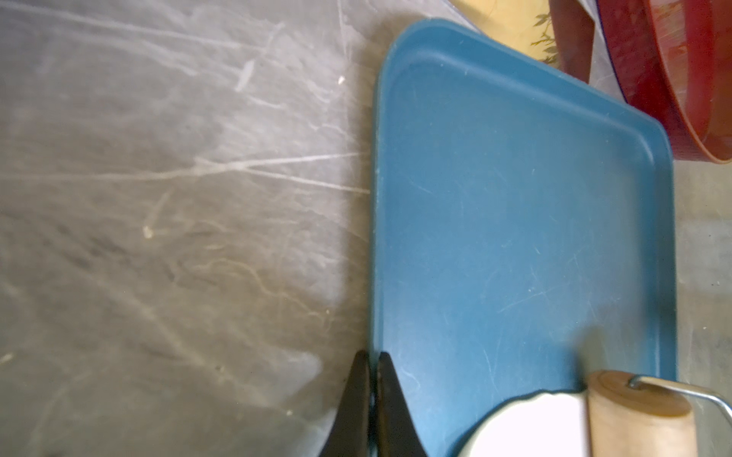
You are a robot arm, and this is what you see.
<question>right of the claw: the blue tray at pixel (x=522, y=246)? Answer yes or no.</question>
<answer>yes</answer>
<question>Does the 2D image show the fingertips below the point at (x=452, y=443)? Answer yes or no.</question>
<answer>No.</answer>
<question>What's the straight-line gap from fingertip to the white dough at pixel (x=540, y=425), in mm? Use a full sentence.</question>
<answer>From the end effector fingertips to the white dough at pixel (x=540, y=425) it is 106 millimeters.</answer>
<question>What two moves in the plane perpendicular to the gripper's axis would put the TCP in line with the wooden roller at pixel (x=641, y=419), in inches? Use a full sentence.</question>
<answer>The sideways and vertical offset from the gripper's axis to the wooden roller at pixel (x=641, y=419) is 5.3 inches to the right and 2.0 inches down.</answer>
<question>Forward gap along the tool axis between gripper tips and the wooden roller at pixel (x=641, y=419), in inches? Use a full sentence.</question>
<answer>The along-axis distance from the fingertips to the wooden roller at pixel (x=641, y=419) works out to 0.3 inches.</answer>
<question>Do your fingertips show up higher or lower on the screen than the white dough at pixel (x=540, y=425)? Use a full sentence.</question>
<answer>In the camera image, the fingertips appear higher than the white dough at pixel (x=540, y=425).</answer>
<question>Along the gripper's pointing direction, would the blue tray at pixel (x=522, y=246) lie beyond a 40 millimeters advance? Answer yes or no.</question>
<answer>yes</answer>
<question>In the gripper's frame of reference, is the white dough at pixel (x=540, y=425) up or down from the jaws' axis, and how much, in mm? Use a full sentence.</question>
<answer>For the arm to point straight at the white dough at pixel (x=540, y=425), its up/down shift in the gripper's frame is 58 millimeters down.</answer>
